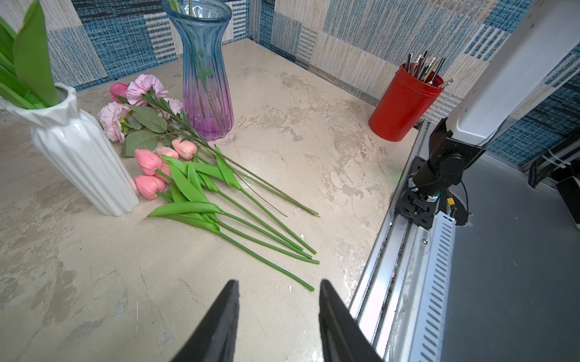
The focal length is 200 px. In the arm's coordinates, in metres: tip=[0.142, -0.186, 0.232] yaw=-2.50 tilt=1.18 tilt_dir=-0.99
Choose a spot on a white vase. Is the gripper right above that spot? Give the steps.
White vase: at (69, 137)
Where the gripper would land: (255, 334)
Offset right in the picture: about -0.214 m
Offset up in the picture: about 0.143 m
Picture right, in the arm's axes = (cos(yaw), sin(yaw)) = (cos(-2.50), sin(-2.50)) = (-0.801, -0.598)
Picture up, in the arm's axes = (-sin(yaw), cos(yaw)) = (0.598, -0.801)
Move = offset right * picture right + offset up * picture up = -0.214 * (-0.801, -0.598) + 0.143 * (0.598, -0.801) = (0.257, 0.013) m
Target = tip + move = (0.142, -0.186) + (0.257, 0.013) = (0.399, -0.173) m
Length of the move = sqrt(0.257^2 + 0.013^2) = 0.257 m
Lined up (within 0.02 m)? 0.257 >= 0.02, so no
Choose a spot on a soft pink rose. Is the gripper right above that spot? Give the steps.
Soft pink rose: at (146, 80)
Where the gripper would land: (255, 334)
Offset right in the picture: about -0.238 m
Offset up in the picture: about 0.353 m
Picture right, in the arm's axes = (cos(yaw), sin(yaw)) = (cos(-2.50), sin(-2.50)) = (-0.801, -0.598)
Picture up, in the arm's axes = (-sin(yaw), cos(yaw)) = (0.598, -0.801)
Move = offset right * picture right + offset up * picture up = -0.238 * (-0.801, -0.598) + 0.353 * (0.598, -0.801) = (0.402, -0.140) m
Target = tip + move = (0.142, -0.186) + (0.402, -0.140) = (0.544, -0.326) m
Length of the move = sqrt(0.402^2 + (-0.140)^2) = 0.426 m
Lined up (within 0.02 m)? 0.426 >= 0.02, so no
